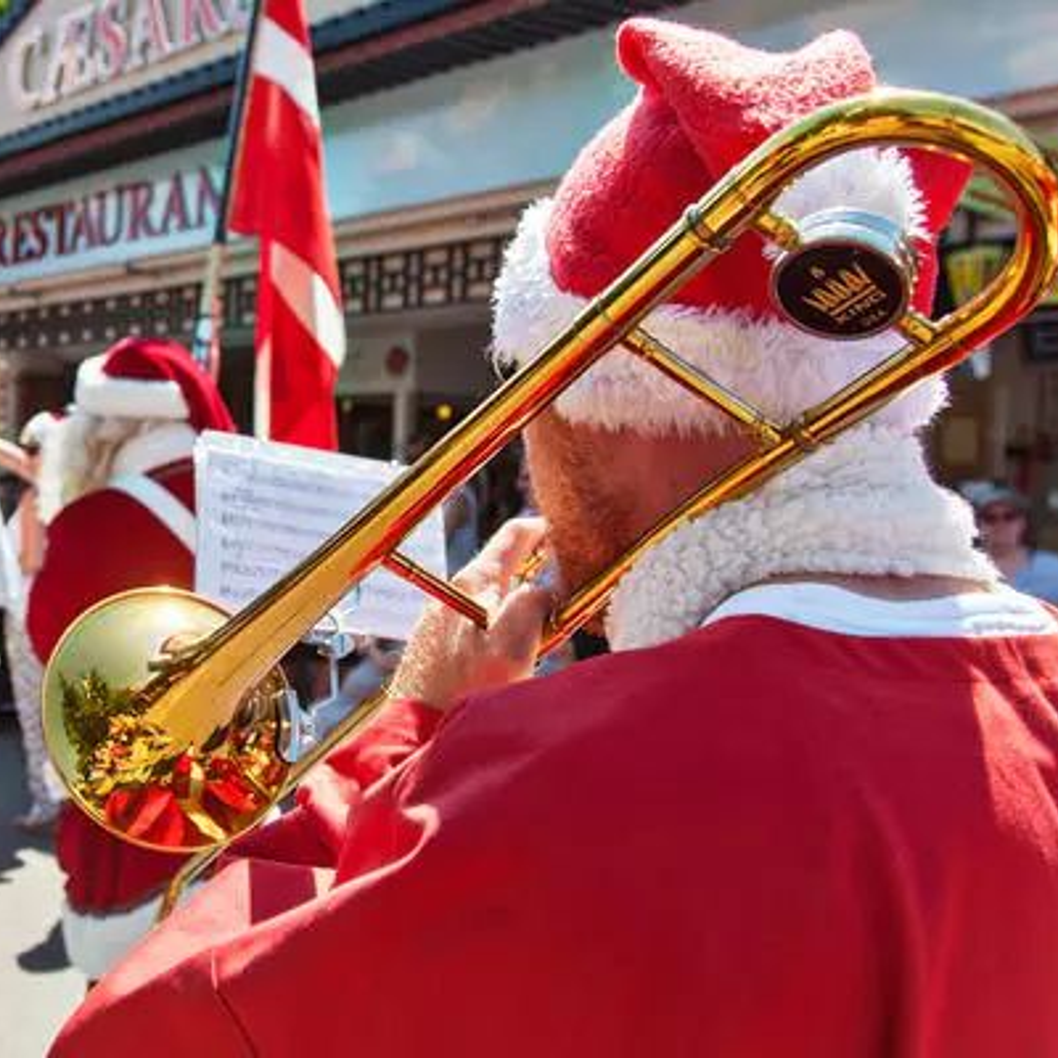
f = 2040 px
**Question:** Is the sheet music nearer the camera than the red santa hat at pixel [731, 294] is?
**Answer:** Nope.

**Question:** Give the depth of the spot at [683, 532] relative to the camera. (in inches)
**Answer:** 45.1

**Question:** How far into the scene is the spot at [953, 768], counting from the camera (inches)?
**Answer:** 42.2

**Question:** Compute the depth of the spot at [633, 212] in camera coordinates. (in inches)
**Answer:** 46.0

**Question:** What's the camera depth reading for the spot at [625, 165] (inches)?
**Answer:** 46.2

